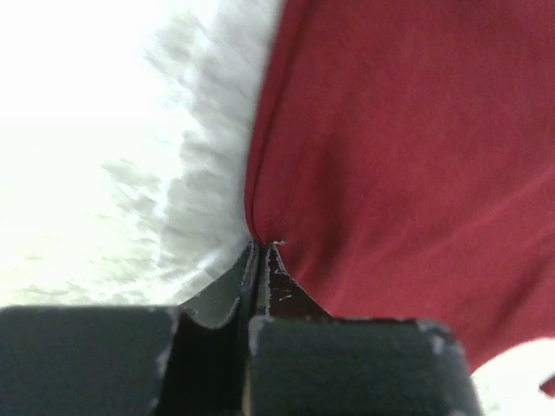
Operator: Checking: how far is the spot at pixel x=444, y=200 from my camera right now? Roughly is fine.
Robot: About 15 cm
Operator: Depth ordering question: the spot at pixel x=355, y=220 in front of the spot at pixel x=245, y=154 relative to the camera? Return a boolean.
Robot: False
Operator: Which would the camera see as farther away: the spot at pixel x=191, y=160 or the spot at pixel x=433, y=289?
Robot: The spot at pixel x=433, y=289
Operator: the depth at the spot at pixel x=408, y=82? Roughly is fine.
Robot: About 12 cm
